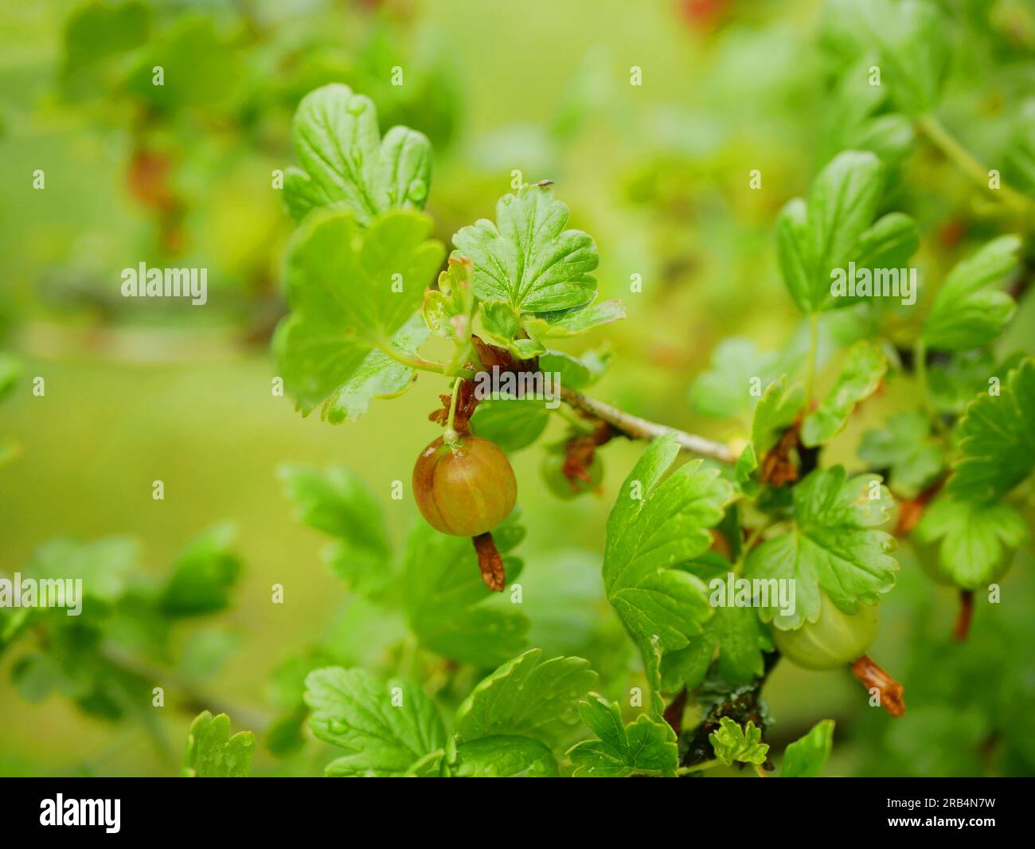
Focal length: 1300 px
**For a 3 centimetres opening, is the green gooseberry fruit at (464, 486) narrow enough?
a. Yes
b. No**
a

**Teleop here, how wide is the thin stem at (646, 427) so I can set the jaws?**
0.3 centimetres.

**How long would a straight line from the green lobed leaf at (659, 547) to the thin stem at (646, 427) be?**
2.3 centimetres.

